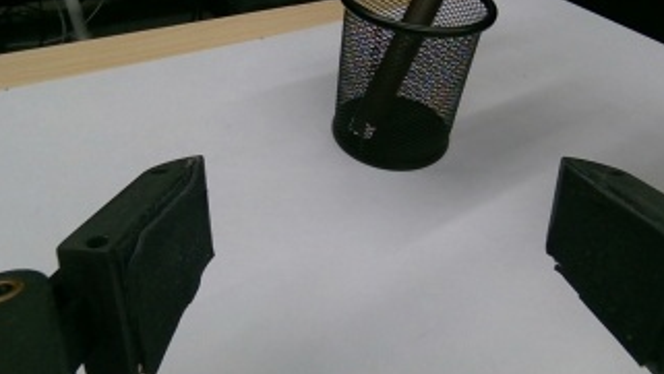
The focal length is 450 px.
distance from camera to the spot at pixel 443,89 (cm)	25.9
deeper of the spot at pixel 77,135 and the spot at pixel 640,286	spot at pixel 77,135
the spot at pixel 5,13 depth value (cm)	166.5
